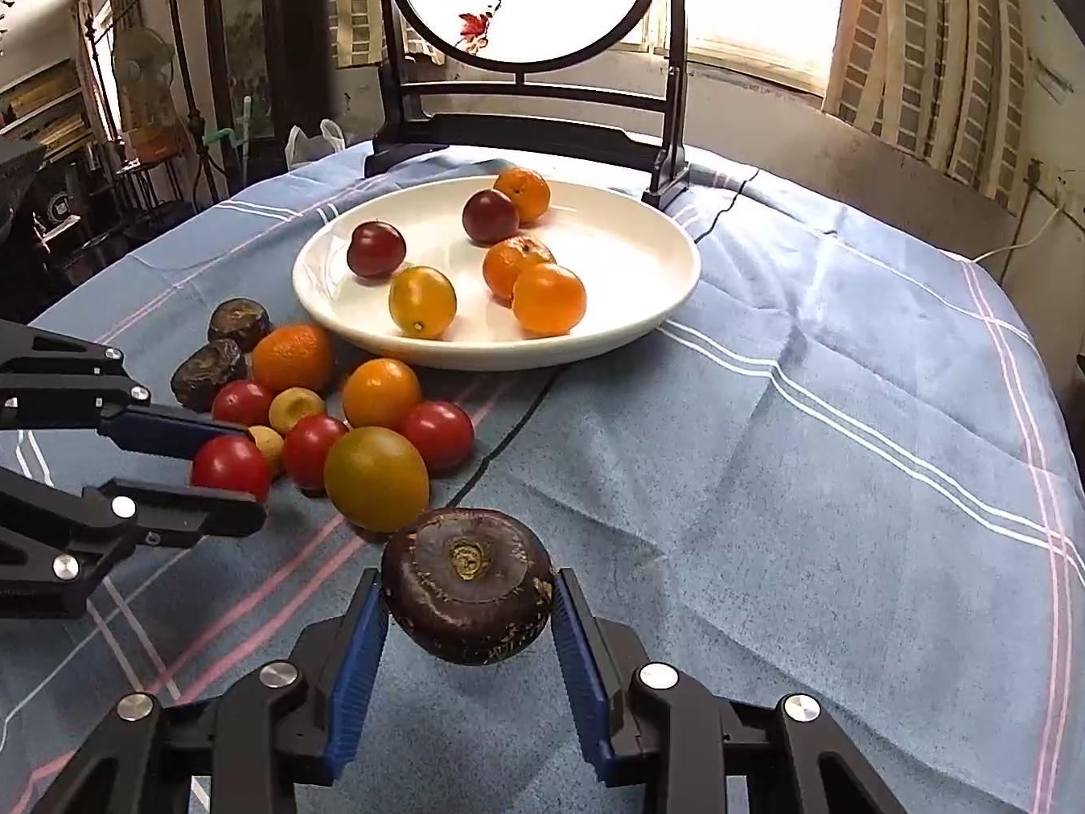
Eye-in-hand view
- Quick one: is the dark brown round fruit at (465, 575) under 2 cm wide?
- No.
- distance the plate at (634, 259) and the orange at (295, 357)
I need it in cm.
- I get 23.0 cm.
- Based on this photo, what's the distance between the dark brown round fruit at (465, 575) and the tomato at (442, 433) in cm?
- I'd say 9.2 cm.
